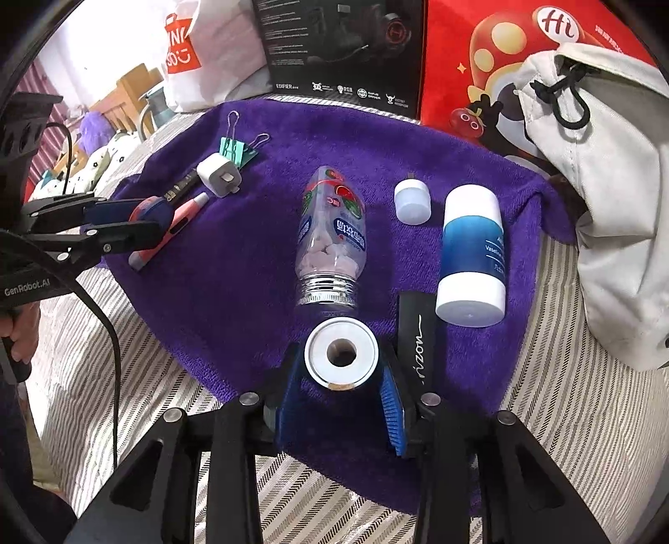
The estimated depth of the white tape roll seen at x=341, y=356 from the camera is 107 millimetres.
In the depth comparison of the small white cap seen at x=412, y=201 and the black case seen at x=416, y=335, the closer one is the black case.
The z-distance from the camera to point x=320, y=110 is 184 millimetres.
Checking point x=499, y=422 against the blue-and-white tube seen at x=473, y=255, the one with less depth is point x=499, y=422.
